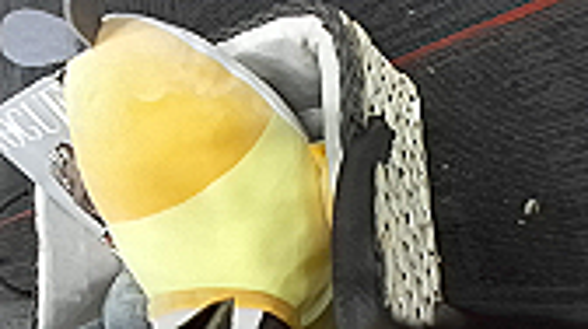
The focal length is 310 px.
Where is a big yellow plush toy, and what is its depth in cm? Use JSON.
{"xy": [201, 166], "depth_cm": 16.3}
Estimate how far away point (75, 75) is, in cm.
15.6
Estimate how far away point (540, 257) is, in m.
0.244
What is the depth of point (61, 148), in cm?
26.0
